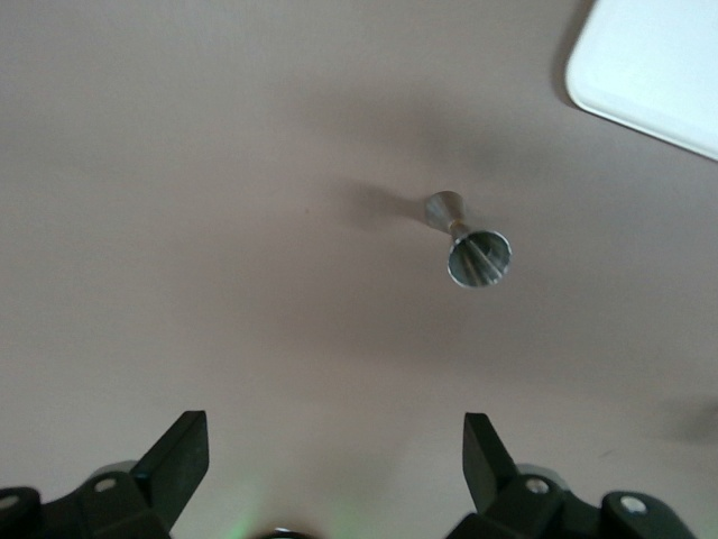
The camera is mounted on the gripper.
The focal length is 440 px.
Query: From this vantage point, how far off is point (542, 312) in m?
Result: Roughly 0.486 meters
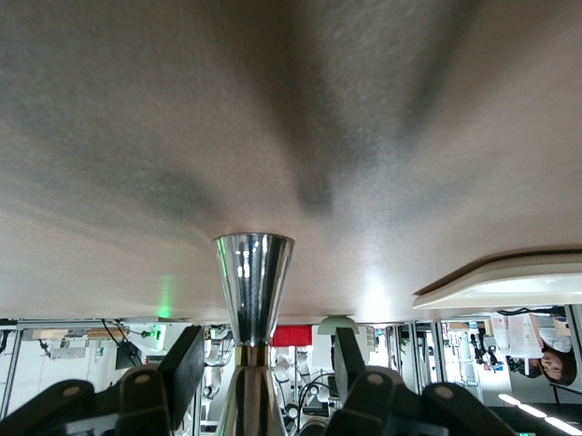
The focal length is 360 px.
Query: From this vantage point, how far off is point (36, 187) in m?
Result: Roughly 0.105 meters
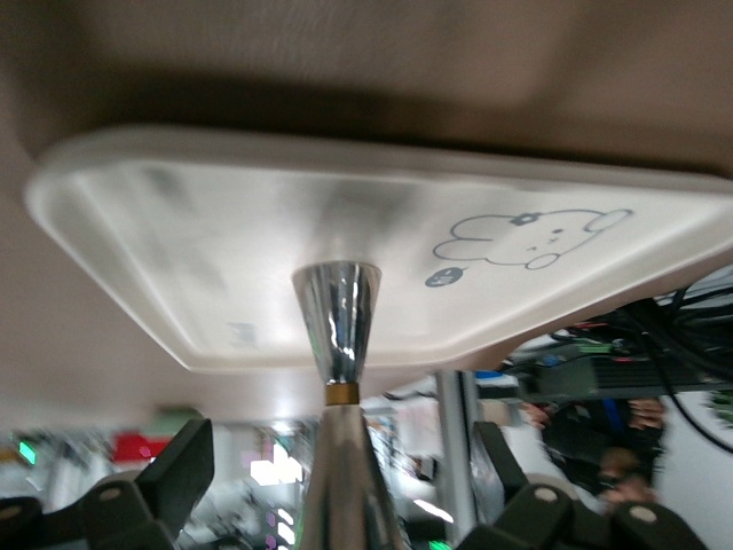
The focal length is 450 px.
Query: From this vantage point, how far off is point (603, 64) in m?
Result: Roughly 0.094 meters
